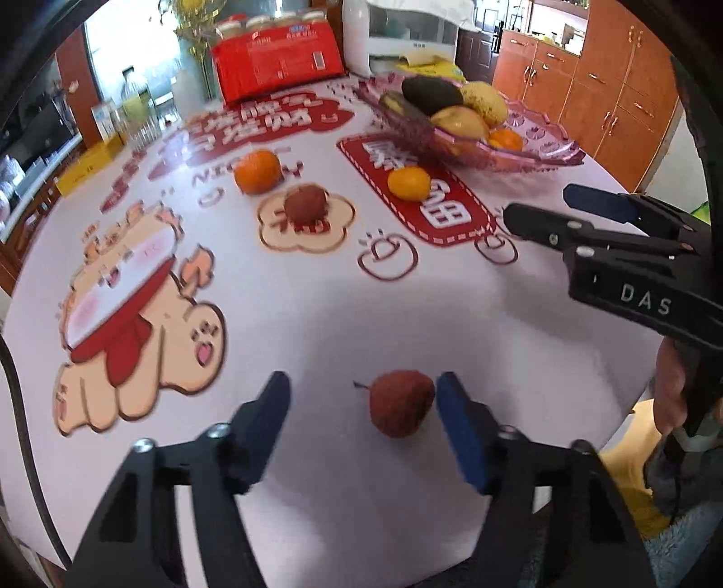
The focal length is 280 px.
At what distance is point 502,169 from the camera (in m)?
0.215

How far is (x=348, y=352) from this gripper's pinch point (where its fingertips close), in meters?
0.030

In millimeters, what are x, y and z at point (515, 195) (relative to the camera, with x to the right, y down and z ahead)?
(167, -120, 248)

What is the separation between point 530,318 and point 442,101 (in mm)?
244

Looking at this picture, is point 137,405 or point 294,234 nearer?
point 137,405

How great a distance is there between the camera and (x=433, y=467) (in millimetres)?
125

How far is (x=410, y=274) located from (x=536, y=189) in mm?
221

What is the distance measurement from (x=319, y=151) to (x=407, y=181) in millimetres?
133

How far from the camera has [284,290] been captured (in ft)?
0.592

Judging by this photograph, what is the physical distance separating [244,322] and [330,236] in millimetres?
90

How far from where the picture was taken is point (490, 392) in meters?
0.146

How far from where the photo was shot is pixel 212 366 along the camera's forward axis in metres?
0.151

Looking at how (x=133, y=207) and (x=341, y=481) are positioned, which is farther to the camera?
(x=133, y=207)

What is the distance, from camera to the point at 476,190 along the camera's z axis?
24.6 cm

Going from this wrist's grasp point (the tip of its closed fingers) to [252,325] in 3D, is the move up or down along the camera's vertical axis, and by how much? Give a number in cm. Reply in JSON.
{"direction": "up", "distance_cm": 2.3}

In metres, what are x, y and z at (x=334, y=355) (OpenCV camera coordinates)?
(-0.014, 0.028, 0.158)

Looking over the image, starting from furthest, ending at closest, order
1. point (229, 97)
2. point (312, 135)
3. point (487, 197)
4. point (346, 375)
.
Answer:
point (229, 97), point (312, 135), point (487, 197), point (346, 375)

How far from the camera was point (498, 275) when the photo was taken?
0.622 ft

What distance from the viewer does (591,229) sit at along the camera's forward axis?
80 mm

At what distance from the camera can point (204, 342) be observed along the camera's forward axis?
159mm

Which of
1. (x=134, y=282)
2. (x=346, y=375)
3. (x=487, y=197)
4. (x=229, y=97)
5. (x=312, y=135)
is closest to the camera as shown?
(x=346, y=375)

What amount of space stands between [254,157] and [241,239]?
80 mm

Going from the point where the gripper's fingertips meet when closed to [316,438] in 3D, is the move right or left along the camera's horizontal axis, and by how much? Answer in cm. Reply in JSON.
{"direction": "left", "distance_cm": 2.2}

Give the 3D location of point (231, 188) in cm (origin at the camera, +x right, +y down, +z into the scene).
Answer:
(-13.2, -12.2, 24.6)

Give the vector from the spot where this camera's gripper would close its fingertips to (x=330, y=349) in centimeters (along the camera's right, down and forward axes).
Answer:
(-1.7, -1.0, 2.9)

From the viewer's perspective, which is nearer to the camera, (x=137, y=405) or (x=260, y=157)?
(x=137, y=405)

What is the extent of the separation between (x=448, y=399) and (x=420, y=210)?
0.173 meters
